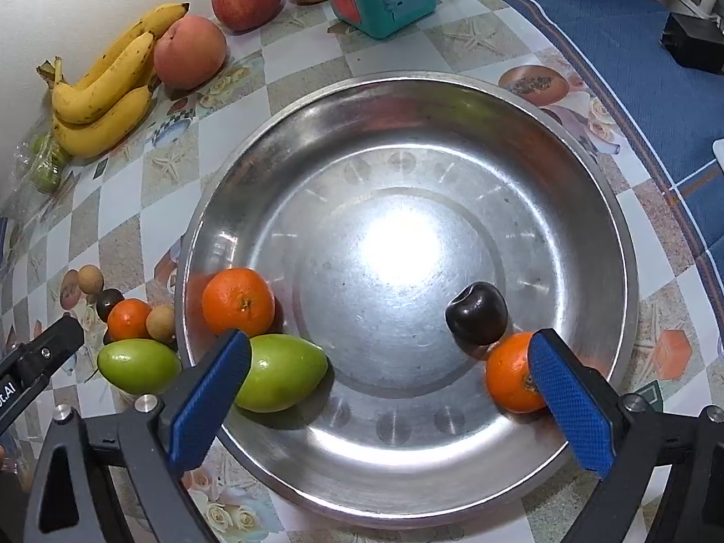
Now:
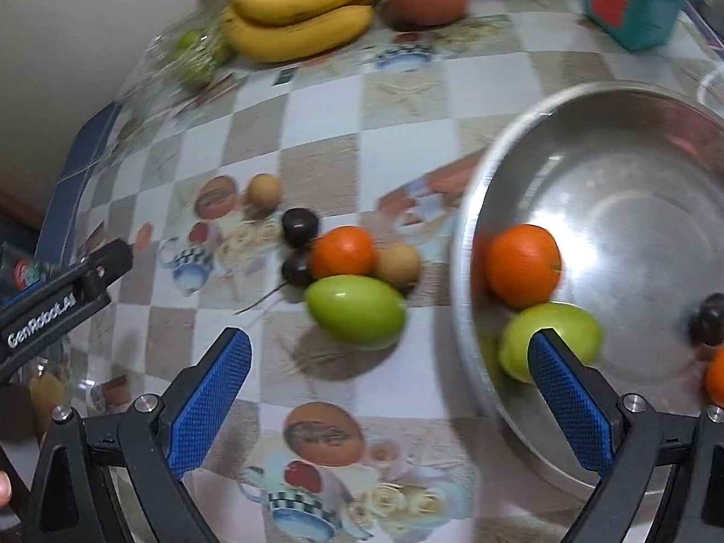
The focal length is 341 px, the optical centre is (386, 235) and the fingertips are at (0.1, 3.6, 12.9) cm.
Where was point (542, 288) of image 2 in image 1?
[242, 325]
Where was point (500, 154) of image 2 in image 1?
[204, 208]
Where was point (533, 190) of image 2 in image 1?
[253, 227]
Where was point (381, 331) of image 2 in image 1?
[158, 382]
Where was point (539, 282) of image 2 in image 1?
[235, 320]
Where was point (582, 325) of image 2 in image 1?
[286, 351]
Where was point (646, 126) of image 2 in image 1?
[365, 122]
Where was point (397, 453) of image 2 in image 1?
[210, 477]
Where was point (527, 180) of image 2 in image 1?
[244, 220]
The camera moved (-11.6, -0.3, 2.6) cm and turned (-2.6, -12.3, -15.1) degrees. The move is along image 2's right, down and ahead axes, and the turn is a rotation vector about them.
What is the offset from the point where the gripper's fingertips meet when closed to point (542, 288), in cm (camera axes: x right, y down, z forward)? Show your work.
Same point in image 1: (242, 325)
Lens distortion: too large to triangulate
Estimated depth ≈ 14.2 cm
Right of the camera ≈ 7.1 cm
Down from the camera ≈ 2.4 cm
From the fingertips = (right, down, depth) - fingertips = (7.1, 2.4, 14.2) - (0.1, 3.6, 12.9) = (7.0, -1.2, 1.3) cm
Is that point where the fingertips would close? no
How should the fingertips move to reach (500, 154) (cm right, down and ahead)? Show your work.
Same point in image 1: (204, 208)
Lens distortion: too large to triangulate
Estimated depth ≈ 16.6 cm
Right of the camera ≈ 5.9 cm
Down from the camera ≈ -4.2 cm
From the fingertips = (right, down, depth) - fingertips = (5.9, -4.2, 16.6) - (0.1, 3.6, 12.9) = (5.8, -7.8, 3.7) cm
Is that point where the fingertips would close? no
